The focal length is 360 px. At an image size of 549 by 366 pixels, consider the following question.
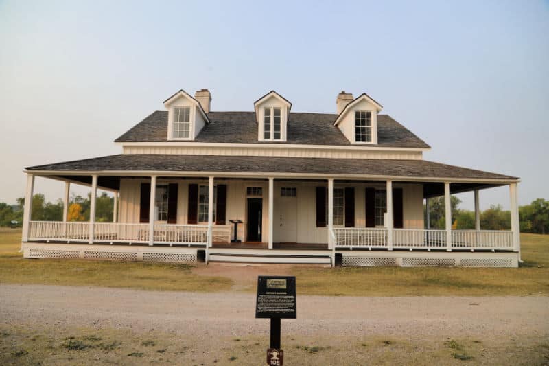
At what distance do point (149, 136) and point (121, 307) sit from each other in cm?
1231

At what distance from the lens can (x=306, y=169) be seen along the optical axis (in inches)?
590

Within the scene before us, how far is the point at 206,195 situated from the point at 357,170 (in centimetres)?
704

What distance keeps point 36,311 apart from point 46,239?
349 inches

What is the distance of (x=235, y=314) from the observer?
23.7ft

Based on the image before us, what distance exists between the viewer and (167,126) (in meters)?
19.7

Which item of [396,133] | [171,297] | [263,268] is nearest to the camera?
[171,297]

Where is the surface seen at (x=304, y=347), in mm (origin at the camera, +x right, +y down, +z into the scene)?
(454, 2494, 5418)

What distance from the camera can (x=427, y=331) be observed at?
628 cm

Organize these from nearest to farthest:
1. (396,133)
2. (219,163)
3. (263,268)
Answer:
(263,268), (219,163), (396,133)

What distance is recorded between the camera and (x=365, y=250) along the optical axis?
14.3 meters

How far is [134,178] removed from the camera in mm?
16703

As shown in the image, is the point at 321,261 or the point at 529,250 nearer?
the point at 321,261

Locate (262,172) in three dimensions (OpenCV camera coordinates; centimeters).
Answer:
(-48, -41, 1424)

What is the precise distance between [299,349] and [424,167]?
510 inches

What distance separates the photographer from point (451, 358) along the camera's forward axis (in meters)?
5.11

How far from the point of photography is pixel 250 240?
16.9m

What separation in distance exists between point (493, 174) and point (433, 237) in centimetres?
366

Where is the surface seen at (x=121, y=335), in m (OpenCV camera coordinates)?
(-2.48, 2.47, 5.79)

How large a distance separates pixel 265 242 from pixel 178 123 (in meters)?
7.48

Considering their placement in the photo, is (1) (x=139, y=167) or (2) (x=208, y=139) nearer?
(1) (x=139, y=167)

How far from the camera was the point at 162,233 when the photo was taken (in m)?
15.4

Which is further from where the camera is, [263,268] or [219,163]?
[219,163]
